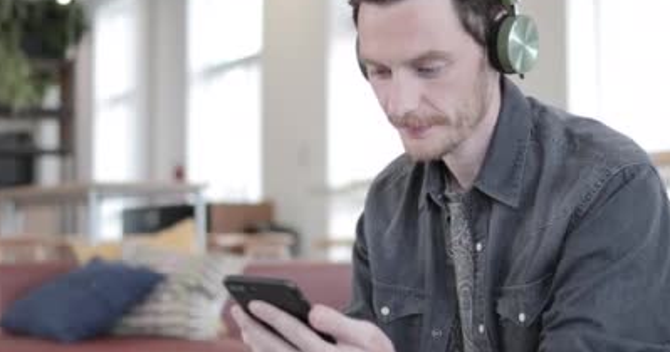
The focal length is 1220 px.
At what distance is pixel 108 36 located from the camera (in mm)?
13329

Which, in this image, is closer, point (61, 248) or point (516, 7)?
point (516, 7)

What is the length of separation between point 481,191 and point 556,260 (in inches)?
6.2

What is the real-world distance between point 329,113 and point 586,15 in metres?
2.60

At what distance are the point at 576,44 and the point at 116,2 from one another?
7.56 meters

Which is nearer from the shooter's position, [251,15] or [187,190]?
[187,190]

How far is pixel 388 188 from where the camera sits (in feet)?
6.05

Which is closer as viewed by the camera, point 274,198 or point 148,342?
point 148,342

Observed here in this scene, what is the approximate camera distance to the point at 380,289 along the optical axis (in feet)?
5.78

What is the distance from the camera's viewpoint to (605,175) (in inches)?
60.1

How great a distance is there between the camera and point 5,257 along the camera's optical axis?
708 centimetres

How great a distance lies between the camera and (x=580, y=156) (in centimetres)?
158

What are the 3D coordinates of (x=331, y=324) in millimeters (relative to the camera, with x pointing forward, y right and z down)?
(1305, -4, 159)

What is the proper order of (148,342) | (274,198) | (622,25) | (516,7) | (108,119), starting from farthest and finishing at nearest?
(108,119) → (274,198) → (622,25) → (148,342) → (516,7)

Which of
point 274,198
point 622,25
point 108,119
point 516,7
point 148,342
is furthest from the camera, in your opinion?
point 108,119

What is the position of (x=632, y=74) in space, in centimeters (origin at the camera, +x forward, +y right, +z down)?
(633, 155, -53)

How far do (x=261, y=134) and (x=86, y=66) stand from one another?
4.75 meters

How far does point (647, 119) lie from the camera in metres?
6.21

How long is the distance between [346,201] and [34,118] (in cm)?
253

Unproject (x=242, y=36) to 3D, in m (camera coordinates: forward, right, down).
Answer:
(10.44, -0.79, -1.20)

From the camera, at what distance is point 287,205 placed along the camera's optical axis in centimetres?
914

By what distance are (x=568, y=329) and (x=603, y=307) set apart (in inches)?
2.0

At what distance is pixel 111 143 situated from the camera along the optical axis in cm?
1323
